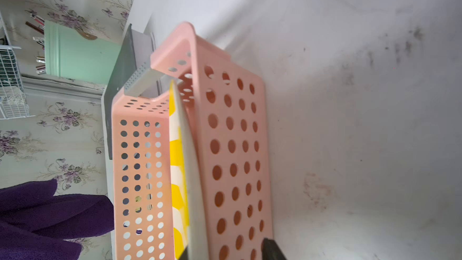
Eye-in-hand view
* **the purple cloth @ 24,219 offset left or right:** Left: 292 mm.
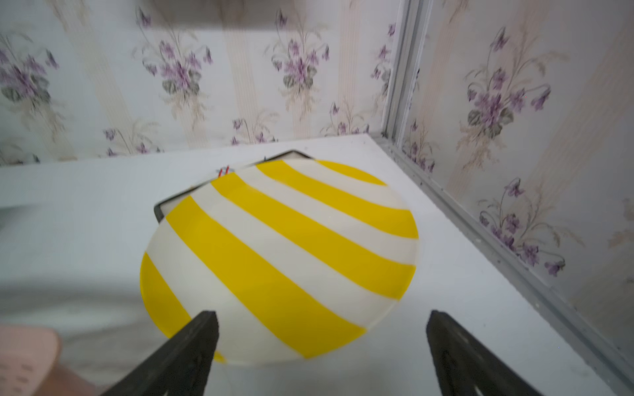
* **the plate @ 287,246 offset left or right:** Left: 35 mm.
